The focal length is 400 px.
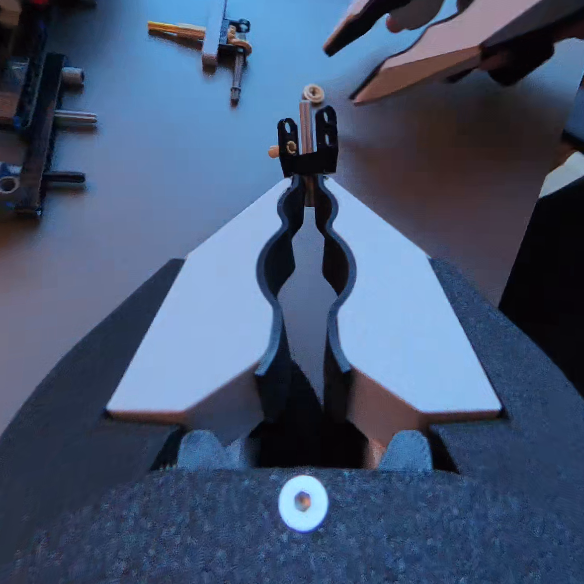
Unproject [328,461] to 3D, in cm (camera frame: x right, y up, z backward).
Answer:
(1.6, -6.6, -17.5)

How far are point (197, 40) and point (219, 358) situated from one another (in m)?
0.209

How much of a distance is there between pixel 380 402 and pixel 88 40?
230 mm

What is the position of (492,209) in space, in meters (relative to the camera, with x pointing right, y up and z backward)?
(0.119, 0.050, -0.225)

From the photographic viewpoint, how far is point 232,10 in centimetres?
22.0

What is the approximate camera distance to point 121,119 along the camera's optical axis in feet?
0.621

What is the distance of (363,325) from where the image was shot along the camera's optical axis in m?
0.081

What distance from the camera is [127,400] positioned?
0.071 metres

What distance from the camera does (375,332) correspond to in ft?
0.261

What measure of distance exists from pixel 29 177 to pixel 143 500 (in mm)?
162

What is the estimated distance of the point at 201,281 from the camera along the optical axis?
0.299 ft

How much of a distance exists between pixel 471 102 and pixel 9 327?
279mm

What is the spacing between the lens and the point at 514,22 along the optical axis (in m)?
0.155

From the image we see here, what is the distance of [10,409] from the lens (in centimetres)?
15.6

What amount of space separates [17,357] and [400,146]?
0.683 feet

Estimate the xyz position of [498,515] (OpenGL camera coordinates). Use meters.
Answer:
(0.025, -0.026, -0.053)

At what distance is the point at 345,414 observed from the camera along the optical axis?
0.079m
